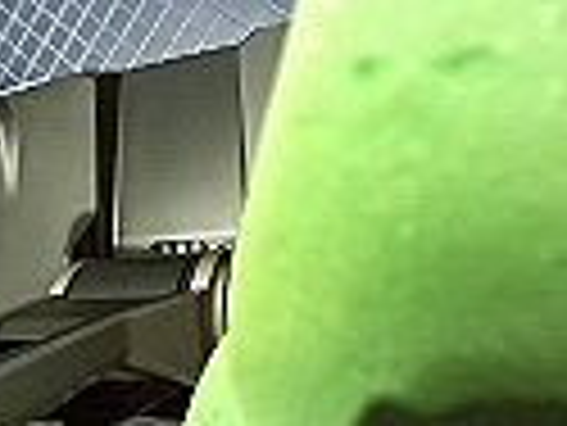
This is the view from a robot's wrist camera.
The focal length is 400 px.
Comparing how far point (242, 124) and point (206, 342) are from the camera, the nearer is point (206, 342).
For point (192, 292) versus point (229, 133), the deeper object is point (229, 133).
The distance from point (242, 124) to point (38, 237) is 0.29m.
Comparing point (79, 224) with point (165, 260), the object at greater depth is point (79, 224).
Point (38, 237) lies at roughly 0.47m from the camera.
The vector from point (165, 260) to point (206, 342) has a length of 0.09m.
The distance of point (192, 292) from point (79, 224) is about 0.23m.
